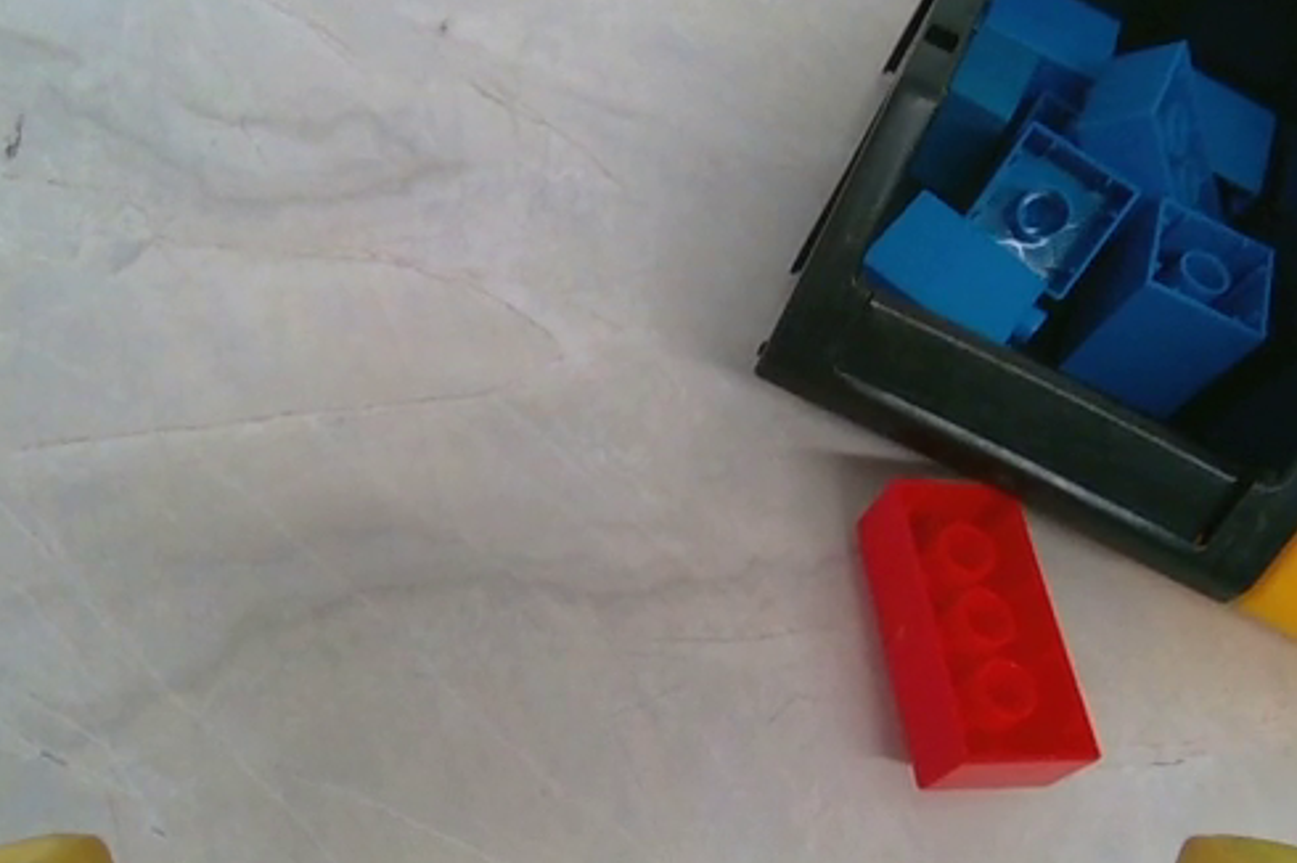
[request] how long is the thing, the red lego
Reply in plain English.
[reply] Along its longest axis, the red lego measures 0.065 meters.
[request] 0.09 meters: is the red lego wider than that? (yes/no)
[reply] no
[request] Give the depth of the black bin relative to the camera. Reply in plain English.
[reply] By my estimate, the black bin is 0.226 meters from the camera.
